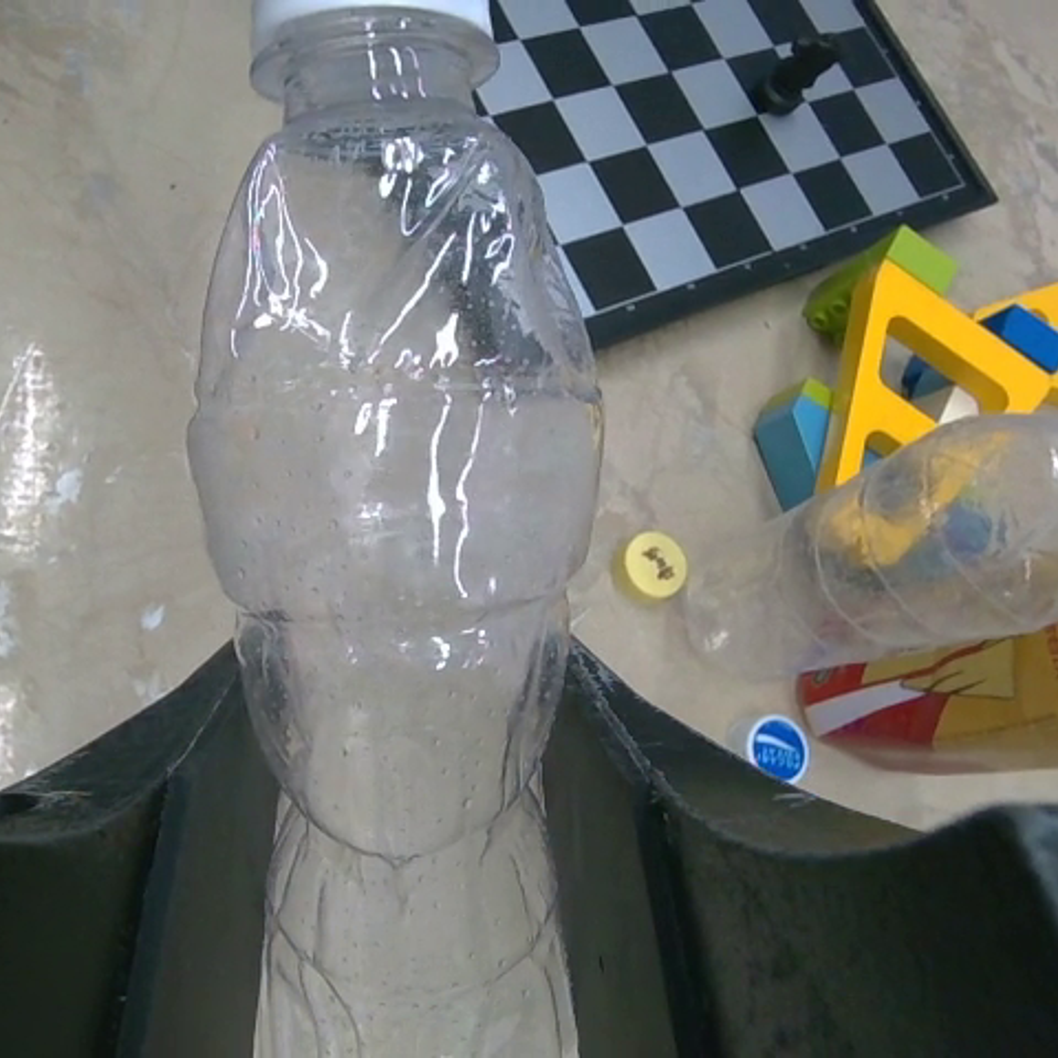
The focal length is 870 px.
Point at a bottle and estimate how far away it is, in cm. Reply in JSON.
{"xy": [970, 538], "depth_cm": 23.2}
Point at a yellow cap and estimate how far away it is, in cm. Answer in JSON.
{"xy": [653, 567], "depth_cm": 36.7}
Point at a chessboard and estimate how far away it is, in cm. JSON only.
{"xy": [693, 199], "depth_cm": 41.3}
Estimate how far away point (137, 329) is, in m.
0.351
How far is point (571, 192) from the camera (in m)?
0.396
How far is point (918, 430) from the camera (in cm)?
36.7
